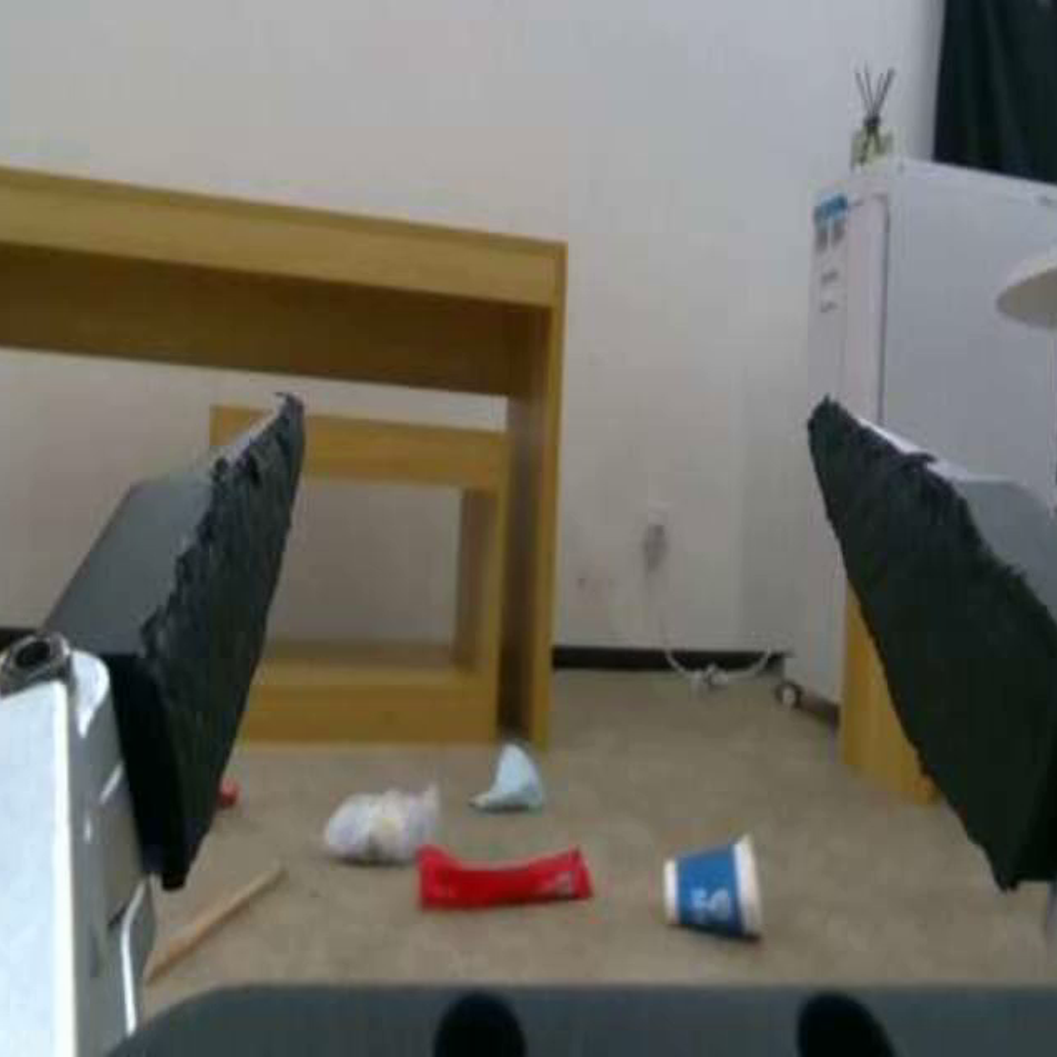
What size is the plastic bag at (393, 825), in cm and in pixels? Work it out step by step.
Real size: about 15.2 cm
Endpoints: (326, 825), (437, 825)
Apparent size = 437 - 326 = 111 px
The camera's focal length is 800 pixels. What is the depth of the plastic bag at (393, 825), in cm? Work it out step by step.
Distance = focal length * real size / apparent size = 800 * 15.2 / 111 = 109.5 cm
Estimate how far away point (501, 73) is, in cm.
222.7
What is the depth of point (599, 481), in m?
2.291
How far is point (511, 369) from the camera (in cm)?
187.4
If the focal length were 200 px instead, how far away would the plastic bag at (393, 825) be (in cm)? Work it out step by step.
Distance = focal length * real size / apparent size = 200 * 15.2 / 111 = 27.4 cm
